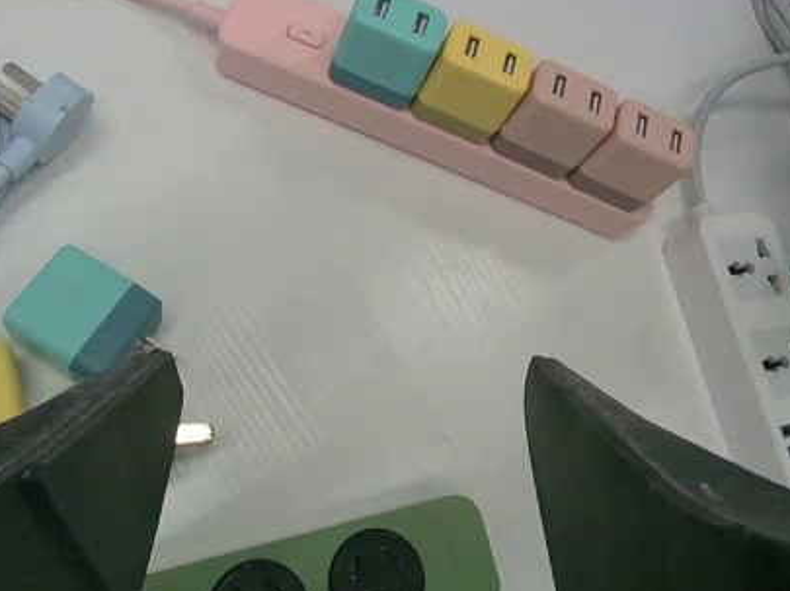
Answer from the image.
how far away is the teal plug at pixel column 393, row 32 from the gripper's fingertips in x, y and z? use mm and camera axes x forward, y right, z up, measuring from the fingertips.
168, 13, 120

